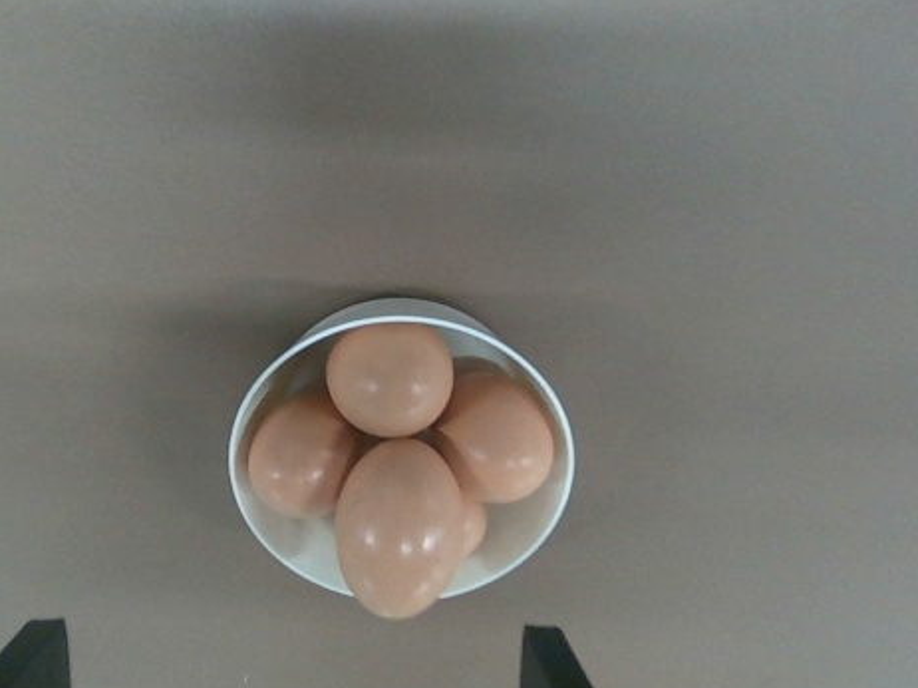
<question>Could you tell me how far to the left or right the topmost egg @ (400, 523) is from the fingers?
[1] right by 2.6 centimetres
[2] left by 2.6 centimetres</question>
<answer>1</answer>
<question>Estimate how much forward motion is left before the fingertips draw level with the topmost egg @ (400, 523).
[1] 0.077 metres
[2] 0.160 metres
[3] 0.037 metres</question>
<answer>1</answer>
